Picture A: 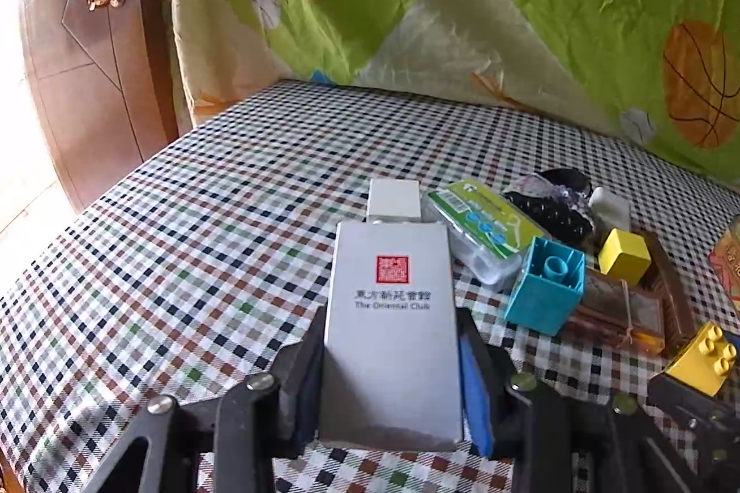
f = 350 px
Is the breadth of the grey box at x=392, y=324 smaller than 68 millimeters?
yes
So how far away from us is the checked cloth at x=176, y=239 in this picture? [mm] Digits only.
217
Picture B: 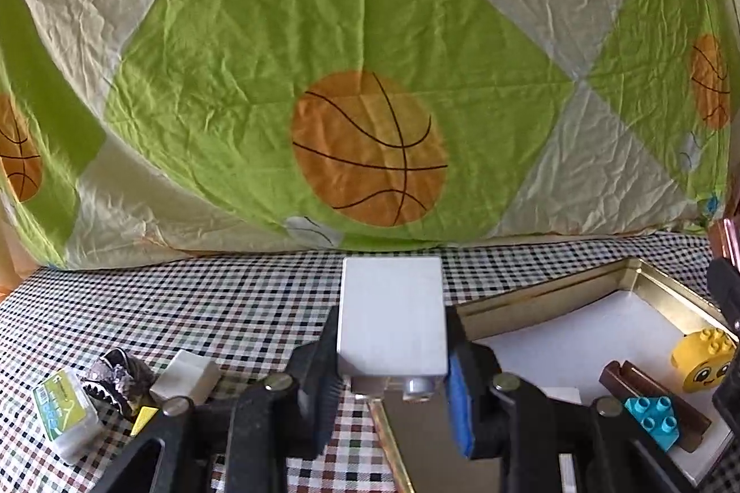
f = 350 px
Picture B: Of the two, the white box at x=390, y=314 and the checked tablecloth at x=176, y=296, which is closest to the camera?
white box
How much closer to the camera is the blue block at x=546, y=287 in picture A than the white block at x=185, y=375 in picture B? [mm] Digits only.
50
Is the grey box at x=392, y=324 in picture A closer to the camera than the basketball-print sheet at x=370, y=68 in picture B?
yes
